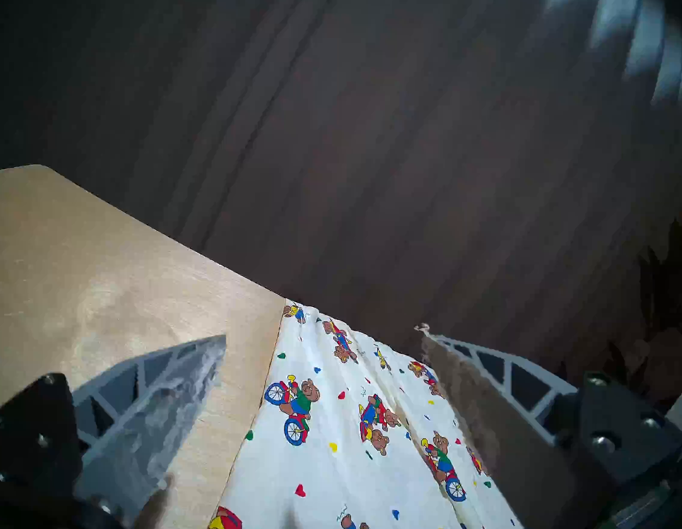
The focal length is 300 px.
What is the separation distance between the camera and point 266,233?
1.03m

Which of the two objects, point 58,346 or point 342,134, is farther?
point 342,134

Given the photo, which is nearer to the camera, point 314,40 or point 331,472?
point 331,472

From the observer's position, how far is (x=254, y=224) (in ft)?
3.33

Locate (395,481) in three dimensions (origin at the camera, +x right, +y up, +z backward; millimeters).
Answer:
(49, -195, -245)

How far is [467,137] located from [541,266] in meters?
0.57

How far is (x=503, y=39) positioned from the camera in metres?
0.84

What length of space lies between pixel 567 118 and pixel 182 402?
132.4 cm

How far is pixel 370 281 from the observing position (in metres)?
1.11

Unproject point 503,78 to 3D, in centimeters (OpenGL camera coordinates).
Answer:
(55.0, 62.4, -88.4)

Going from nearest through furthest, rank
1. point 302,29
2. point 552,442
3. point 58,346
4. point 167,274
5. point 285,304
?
point 552,442, point 58,346, point 167,274, point 285,304, point 302,29

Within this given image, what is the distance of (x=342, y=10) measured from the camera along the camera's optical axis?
80.4cm

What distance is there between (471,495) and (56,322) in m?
0.40

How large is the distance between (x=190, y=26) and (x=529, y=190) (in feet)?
4.15

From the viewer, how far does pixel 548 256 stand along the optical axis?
1.06m

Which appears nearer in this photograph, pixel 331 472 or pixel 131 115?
pixel 331 472

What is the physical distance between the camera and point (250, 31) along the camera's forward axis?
0.79 meters

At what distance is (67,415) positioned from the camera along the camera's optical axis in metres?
0.04

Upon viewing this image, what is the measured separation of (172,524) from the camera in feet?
0.43

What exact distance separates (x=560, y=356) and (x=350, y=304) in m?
0.98

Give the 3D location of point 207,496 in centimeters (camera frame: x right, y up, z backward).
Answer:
(-8.3, -14.6, -15.9)

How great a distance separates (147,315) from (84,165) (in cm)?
105.3

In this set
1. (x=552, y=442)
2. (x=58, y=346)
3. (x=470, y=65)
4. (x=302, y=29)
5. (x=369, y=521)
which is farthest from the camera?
(x=470, y=65)
